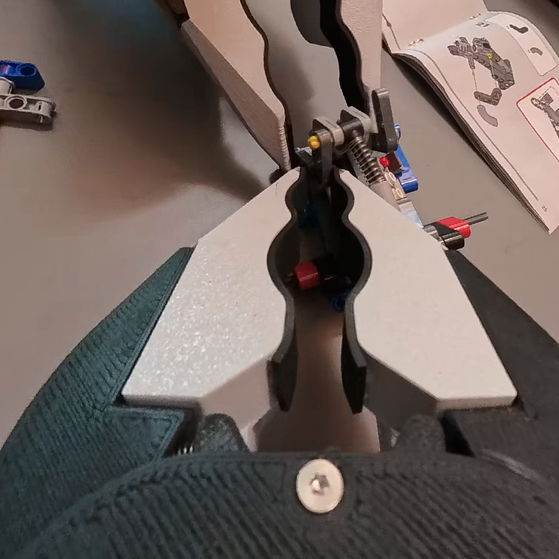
the spot at pixel (553, 118) camera range = 22 cm
depth to the spot at pixel (61, 58) = 17 cm
the spot at pixel (217, 285) distance from lens = 9 cm
distance between the spot at pixel (377, 99) and the spot at pixel (544, 379) = 11 cm
the spot at pixel (462, 398) camera depth = 7 cm
nearest to cam (the spot at pixel (544, 379)|the spot at pixel (383, 443)) = the spot at pixel (544, 379)
the spot at pixel (377, 99) range from camera = 13 cm
Euclidean the spot at pixel (217, 285)–the spot at pixel (383, 443) = 10 cm
